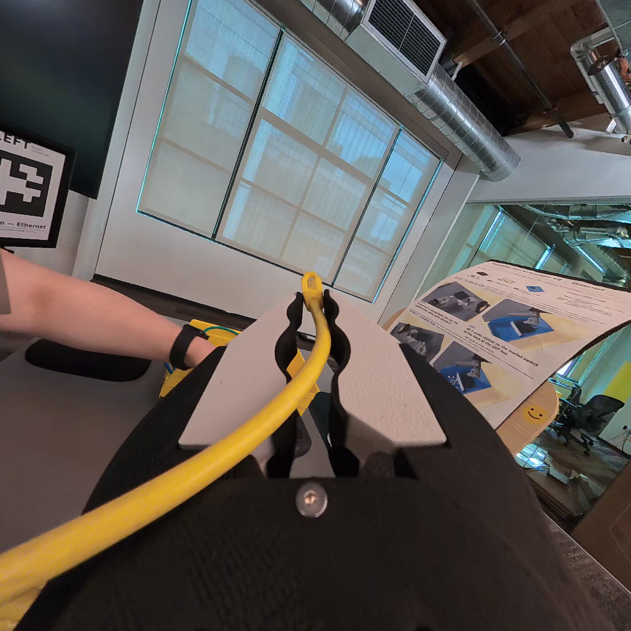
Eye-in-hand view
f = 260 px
I want to know how far pixel (159, 9) is from the camera. Use meters. Roughly is fine. Answer in JSON.

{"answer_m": 2.1}

camera to pixel (508, 445) distance pls
Use meters. Roughly is fine. Answer in JSON.

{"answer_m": 0.3}

What's the depth to pixel (439, 208) (meters)? Roughly is fine. Answer in JSON.

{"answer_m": 3.5}

